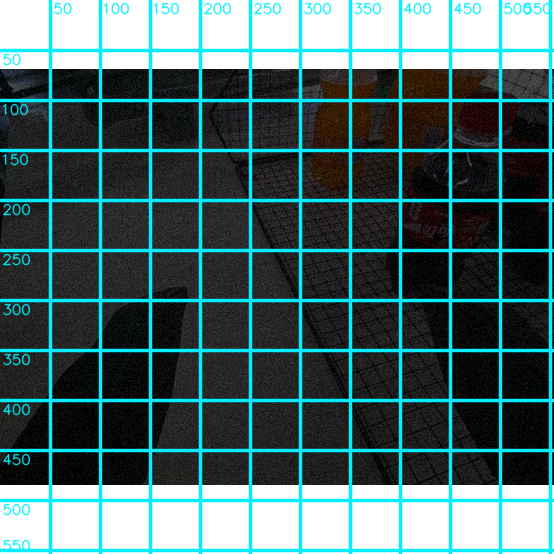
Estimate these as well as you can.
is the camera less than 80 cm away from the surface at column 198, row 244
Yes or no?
Yes
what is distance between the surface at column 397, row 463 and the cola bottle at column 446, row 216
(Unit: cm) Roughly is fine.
16 cm
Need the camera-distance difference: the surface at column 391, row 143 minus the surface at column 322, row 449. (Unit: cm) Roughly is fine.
23 cm
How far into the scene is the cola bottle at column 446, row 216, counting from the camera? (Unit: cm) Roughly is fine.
23 cm
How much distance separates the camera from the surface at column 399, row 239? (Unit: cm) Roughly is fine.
27 cm
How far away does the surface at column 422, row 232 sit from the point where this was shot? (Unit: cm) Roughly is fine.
25 cm
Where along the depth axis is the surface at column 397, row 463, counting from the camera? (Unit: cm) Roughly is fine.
20 cm
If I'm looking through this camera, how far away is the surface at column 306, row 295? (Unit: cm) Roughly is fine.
30 cm
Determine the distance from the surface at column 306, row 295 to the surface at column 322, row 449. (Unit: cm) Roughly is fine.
12 cm
